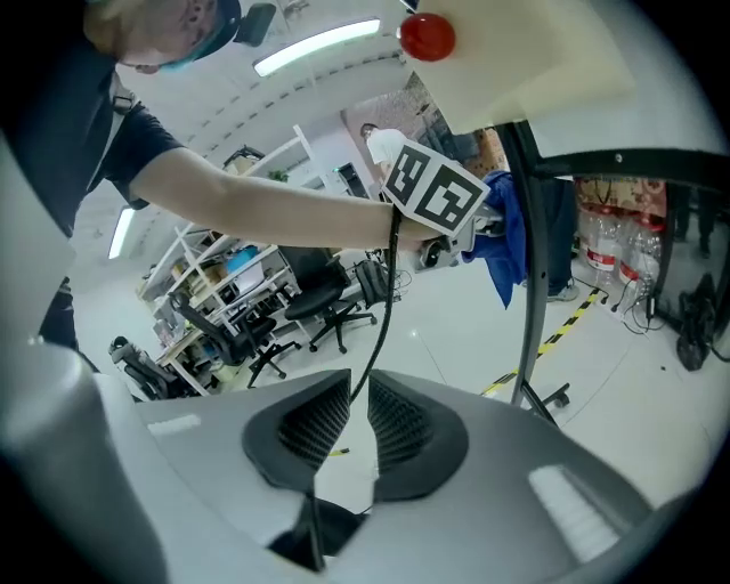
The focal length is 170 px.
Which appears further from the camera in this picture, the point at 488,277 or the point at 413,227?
the point at 488,277

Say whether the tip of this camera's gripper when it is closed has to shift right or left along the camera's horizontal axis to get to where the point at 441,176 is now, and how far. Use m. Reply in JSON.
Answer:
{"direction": "right", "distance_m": 0.081}

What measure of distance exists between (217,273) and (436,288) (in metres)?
2.790

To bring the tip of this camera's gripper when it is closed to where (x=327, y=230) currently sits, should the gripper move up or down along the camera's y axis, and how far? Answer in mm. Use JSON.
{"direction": "up", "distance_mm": 124}

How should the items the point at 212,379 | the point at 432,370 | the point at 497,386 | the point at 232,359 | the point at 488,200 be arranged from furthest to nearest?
the point at 212,379, the point at 232,359, the point at 432,370, the point at 497,386, the point at 488,200

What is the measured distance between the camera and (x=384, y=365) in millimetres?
960

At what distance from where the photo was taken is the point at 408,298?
1.476 meters

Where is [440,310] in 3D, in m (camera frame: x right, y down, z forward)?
(0.569, 0.143, 1.138)

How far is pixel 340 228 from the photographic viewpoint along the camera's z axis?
198 millimetres

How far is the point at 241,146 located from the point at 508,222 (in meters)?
3.175

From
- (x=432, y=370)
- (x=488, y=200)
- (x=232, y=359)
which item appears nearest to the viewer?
(x=488, y=200)

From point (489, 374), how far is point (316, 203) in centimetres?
88.1

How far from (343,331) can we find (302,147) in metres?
1.990

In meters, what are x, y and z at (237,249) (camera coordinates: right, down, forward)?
(-1.617, -0.549, 1.981)

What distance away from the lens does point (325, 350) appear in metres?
1.377

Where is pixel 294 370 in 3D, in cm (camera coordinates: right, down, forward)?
(-54.2, 66.7, 131.8)

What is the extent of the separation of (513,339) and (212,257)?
3.251 meters

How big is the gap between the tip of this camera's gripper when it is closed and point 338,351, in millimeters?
1275

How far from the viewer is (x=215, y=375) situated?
1694mm

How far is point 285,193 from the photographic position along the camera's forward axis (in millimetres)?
175

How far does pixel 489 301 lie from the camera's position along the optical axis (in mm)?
963

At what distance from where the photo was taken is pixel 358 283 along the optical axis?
6.278 ft

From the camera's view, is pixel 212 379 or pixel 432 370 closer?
pixel 432 370

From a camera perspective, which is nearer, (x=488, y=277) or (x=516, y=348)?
(x=516, y=348)

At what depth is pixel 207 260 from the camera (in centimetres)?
194.4

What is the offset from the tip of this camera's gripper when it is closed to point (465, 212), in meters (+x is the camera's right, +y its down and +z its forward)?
(0.112, -0.130, 0.040)

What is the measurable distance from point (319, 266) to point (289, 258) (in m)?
0.333
